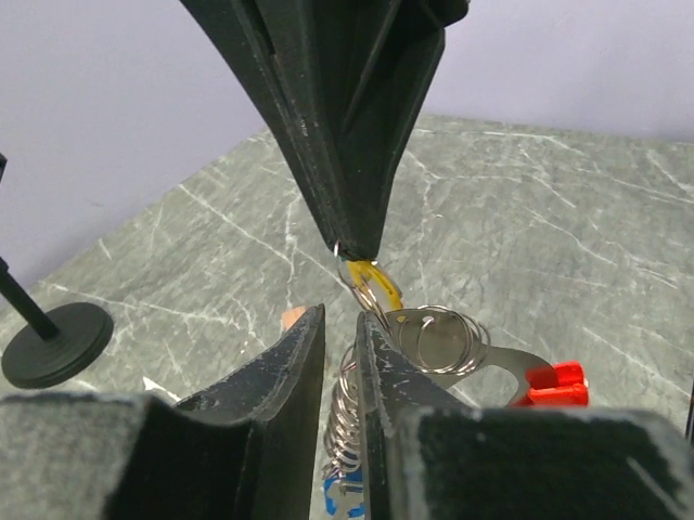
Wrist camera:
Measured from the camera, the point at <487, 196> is 0.584 meters away.
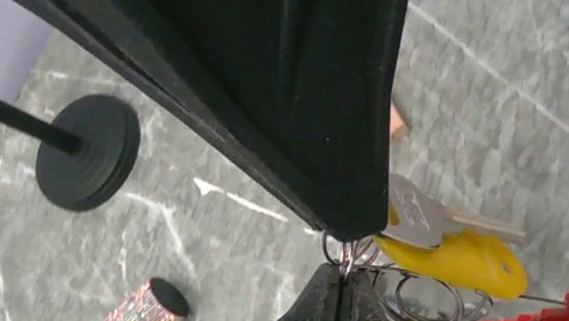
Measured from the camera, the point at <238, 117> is 0.096 meters away.
